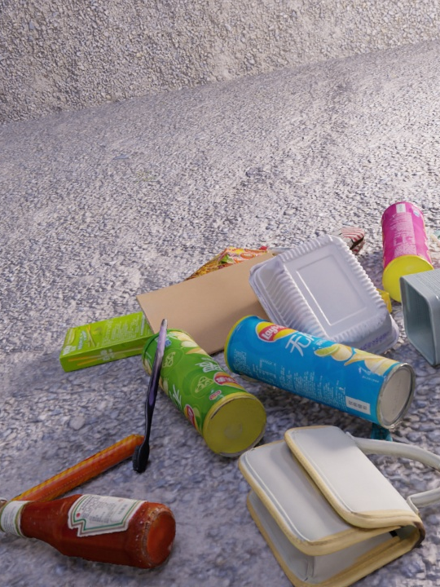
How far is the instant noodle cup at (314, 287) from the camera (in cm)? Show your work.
Edge pixels: (319, 236), (382, 353)
Real size parallel to the image plane ~ 16.1 cm
Size in the image = sqrt((382 - 319)**2 + (353 - 236)**2) = 133 px
Focal length ~ 750 px
Depth = focal length * real size / size in the image = 750 * 16.1 / 133 = 90.8 cm
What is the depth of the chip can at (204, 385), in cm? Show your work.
Edge pixels: (154, 338), (247, 449)
Real size parallel to the image plane ~ 16.9 cm
Size in the image = sqrt((247 - 154)**2 + (449 - 338)**2) = 145 px
Depth = focal length * real size / size in the image = 750 * 16.9 / 145 = 87.4 cm
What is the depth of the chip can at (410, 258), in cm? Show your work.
Edge pixels: (399, 201), (400, 302)
Real size parallel to the image plane ~ 14.7 cm
Size in the image = sqrt((400 - 399)**2 + (302 - 201)**2) = 101 px
Depth = focal length * real size / size in the image = 750 * 14.7 / 101 = 109.2 cm
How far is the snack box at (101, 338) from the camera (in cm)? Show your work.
Edge pixels: (59, 354), (153, 331)
Real size parallel to the image plane ~ 13.8 cm
Size in the image = sqrt((153 - 59)**2 + (354 - 331)**2) = 97 px
Depth = focal length * real size / size in the image = 750 * 13.8 / 97 = 106.7 cm
